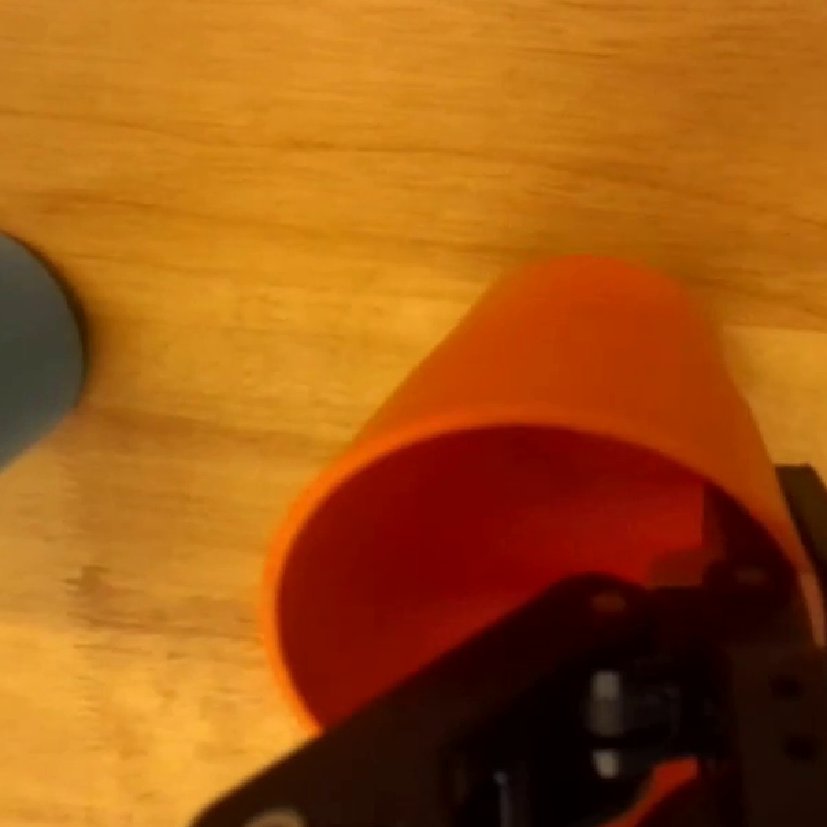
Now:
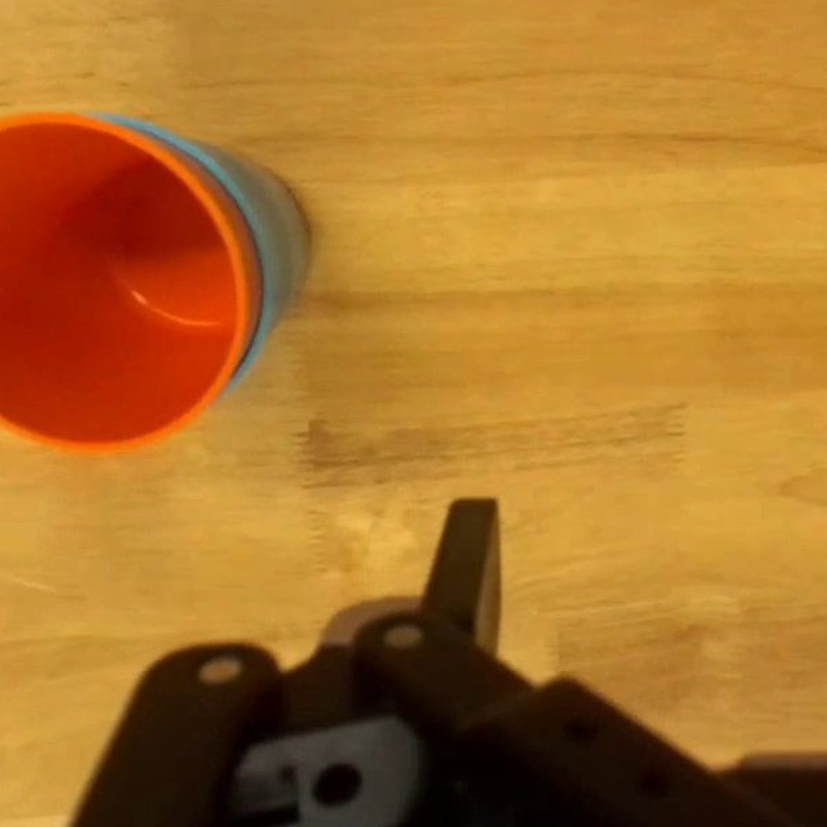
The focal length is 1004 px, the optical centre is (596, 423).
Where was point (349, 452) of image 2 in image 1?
[134, 613]
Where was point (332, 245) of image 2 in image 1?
[116, 347]
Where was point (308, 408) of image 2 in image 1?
[82, 550]
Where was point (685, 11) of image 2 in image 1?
[636, 85]
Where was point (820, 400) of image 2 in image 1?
hidden
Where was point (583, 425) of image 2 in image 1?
hidden
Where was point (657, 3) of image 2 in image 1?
[596, 68]
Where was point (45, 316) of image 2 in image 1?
out of view
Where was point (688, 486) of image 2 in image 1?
hidden
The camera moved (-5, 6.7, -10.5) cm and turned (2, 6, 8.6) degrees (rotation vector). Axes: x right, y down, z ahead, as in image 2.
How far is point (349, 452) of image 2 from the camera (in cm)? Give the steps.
In image 1: (134, 613)
Lens distortion: small
Corrected for the turn = (134, 613) rotated by (-2, -6, -8.6) degrees = (35, 741)
Parallax in x = 35 - 349 = -314 px
Pixels from centre = 35 - 596 = -561 px
Depth = (focal length · move right - pixels from centre · move ahead) / parallax = (1004 · (-5) - (-561) · (-10.5)) / (-314) = (-5020 - 5890.5) / (-314) = -10910.5 / (-314) = 34.7 cm
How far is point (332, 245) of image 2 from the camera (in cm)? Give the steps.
In image 1: (116, 347)
Lens distortion: small
Corrected for the turn = (116, 347) rotated by (-2, -6, -8.6) degrees = (-23, 464)
Parallax in x = -23 - 332 = -355 px
Pixels from centre = -23 - 596 = -619 px
Depth = (focal length · move right - pixels from centre · move ahead) / parallax = (1004 · (-5) - (-619) · (-10.5)) / (-355) = (-5020 - 6499.5) / (-355) = -11519.5 / (-355) = 32.4 cm
